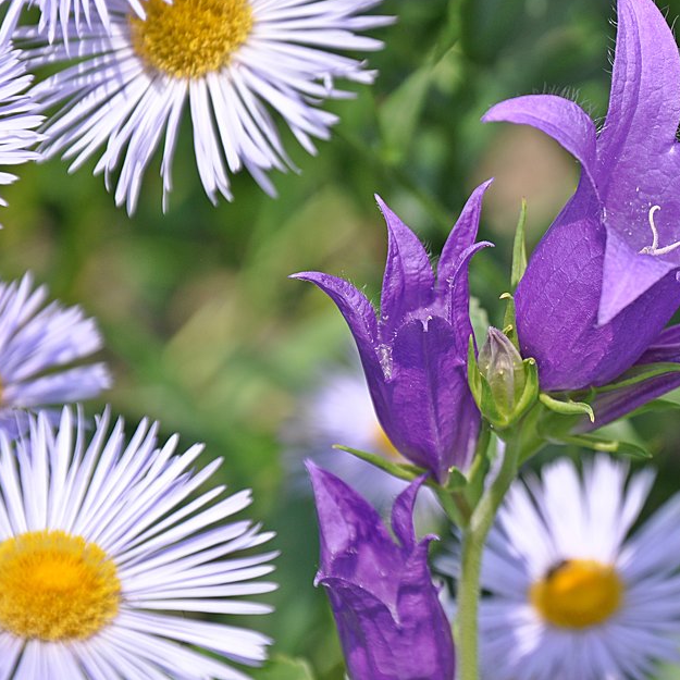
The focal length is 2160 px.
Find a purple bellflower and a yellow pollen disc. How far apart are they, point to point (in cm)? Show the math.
Purple bellflower: pixel (658, 215), depth ≈ 23.4 cm
Yellow pollen disc: pixel (194, 25), depth ≈ 25.5 cm
Offset across the image ≈ 5.9 cm
Depth offset = 25.5 - 23.4 = 2.1 cm
Distance = √(offset across the image² + depth offset²) = √(5.9² + 2.1²) = 6.3 cm
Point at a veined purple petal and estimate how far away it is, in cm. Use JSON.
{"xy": [639, 88], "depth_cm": 22.6}
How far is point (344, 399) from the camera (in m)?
0.363
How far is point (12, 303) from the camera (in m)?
0.261
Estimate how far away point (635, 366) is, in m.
0.233
